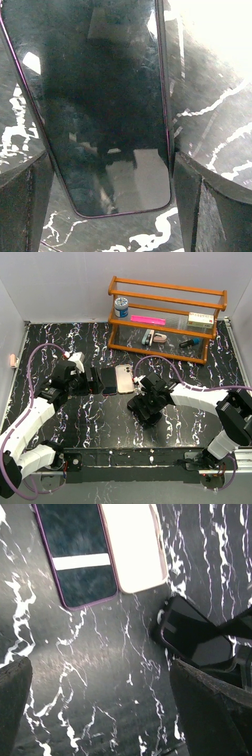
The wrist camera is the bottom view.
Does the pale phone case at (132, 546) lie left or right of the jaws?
Right.
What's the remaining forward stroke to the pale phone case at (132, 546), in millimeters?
189 millimeters.
